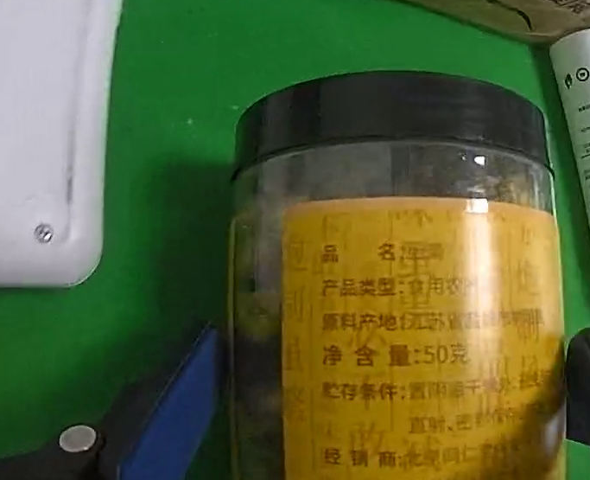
Query: How much distance separates the camera from pixel (53, 139)? A rough figure will do.
Result: About 12 cm.
Query: What's the depth to pixel (279, 140)? A rough figure will do.
Result: The depth is 11 cm.
Query: Give a pixel on a yellow-labelled jar, and its distance along the optical axis in centimeters.
Result: (401, 323), 9 cm
